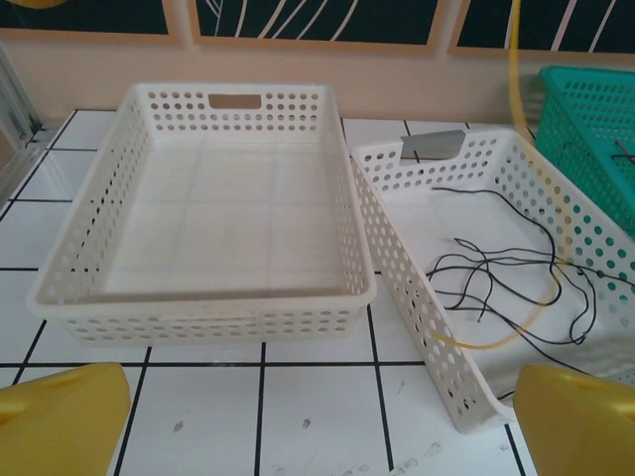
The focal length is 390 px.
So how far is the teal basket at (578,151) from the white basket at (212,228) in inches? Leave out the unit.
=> 16.7
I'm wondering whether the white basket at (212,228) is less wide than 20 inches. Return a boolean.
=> True
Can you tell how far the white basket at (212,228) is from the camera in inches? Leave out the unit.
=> 17.2
